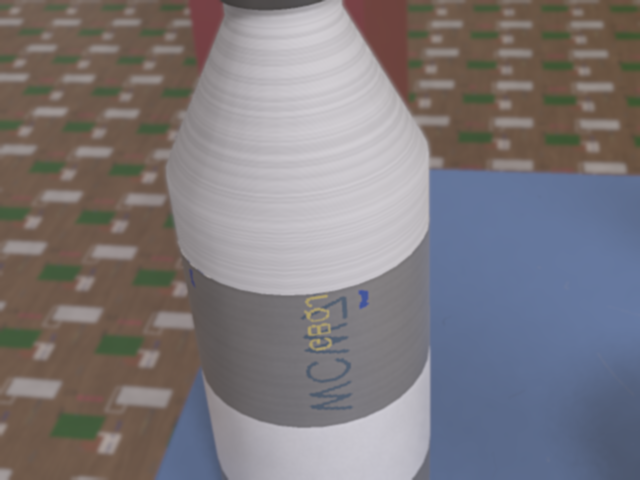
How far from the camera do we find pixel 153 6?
2879 millimetres

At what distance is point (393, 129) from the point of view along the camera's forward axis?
0.702 ft

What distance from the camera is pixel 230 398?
0.245m

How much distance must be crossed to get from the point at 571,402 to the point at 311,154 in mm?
174

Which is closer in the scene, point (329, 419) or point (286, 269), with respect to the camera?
point (286, 269)

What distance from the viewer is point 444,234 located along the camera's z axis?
0.420m

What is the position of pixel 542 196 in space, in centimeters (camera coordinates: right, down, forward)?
(10.3, -2.0, 44.0)

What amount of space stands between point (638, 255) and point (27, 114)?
214.0 centimetres

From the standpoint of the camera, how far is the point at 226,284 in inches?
8.67

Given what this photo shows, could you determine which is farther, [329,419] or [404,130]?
[329,419]

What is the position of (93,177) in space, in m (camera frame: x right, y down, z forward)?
(-0.491, -0.135, 2.064)

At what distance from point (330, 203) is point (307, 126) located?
0.017 m

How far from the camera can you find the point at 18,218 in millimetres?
1949

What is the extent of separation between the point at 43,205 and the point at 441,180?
65.09 inches

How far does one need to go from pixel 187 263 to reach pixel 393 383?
0.198 feet

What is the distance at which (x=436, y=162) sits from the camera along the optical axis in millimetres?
2019

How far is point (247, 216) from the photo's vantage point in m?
0.207

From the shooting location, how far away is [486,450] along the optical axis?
31.7cm

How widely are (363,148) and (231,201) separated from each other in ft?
0.102

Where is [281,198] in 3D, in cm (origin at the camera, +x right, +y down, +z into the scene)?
(-0.8, -0.9, 20.4)
